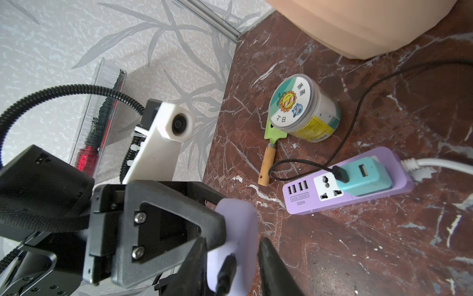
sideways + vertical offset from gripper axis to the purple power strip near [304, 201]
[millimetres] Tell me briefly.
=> Go 116 mm right and 100 mm down.
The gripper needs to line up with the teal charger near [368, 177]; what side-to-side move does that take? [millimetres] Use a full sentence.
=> The side offset from the fingertips to the teal charger near [368, 177] works out to 138 mm right.
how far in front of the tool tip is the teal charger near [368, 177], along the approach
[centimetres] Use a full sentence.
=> The approach-axis offset between the TCP and the teal charger near [368, 177] is 7.7 cm.
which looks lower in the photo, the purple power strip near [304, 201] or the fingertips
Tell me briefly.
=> In the photo, the fingertips appear lower than the purple power strip near [304, 201].
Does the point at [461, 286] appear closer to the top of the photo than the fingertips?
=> No.
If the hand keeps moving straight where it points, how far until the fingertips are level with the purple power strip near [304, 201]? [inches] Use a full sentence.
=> The gripper's remaining advance to be level with the purple power strip near [304, 201] is 5.5 in.
